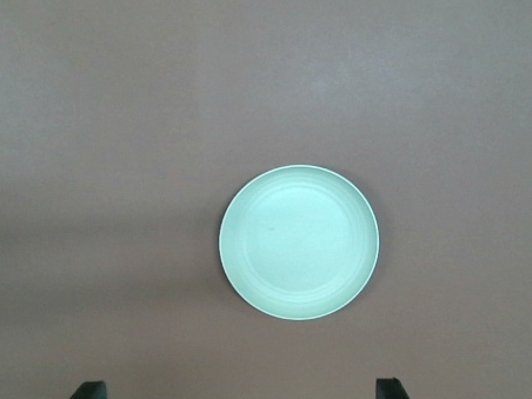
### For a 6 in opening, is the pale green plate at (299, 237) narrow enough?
No.

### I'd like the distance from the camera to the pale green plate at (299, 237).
26.0 in.

